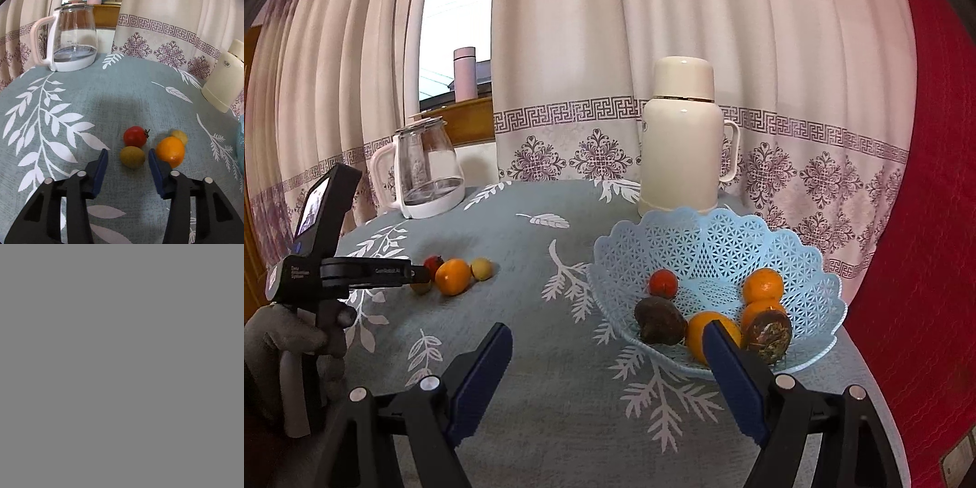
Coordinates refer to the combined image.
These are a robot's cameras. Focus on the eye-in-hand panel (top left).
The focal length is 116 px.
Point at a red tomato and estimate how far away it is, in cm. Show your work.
Pixel: (135, 136)
Edges: (123, 135), (147, 138)
Apparent span = sqrt((147 - 123)^2 + (138 - 135)^2) = 24 px
Real span ≈ 2.9 cm
Depth = focal length * real span / apparent span = 116 * 2.9 / 24 = 14.0 cm
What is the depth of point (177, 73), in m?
0.355
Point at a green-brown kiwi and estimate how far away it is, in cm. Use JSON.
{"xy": [132, 157], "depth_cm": 11.8}
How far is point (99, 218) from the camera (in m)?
0.083
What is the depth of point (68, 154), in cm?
12.2
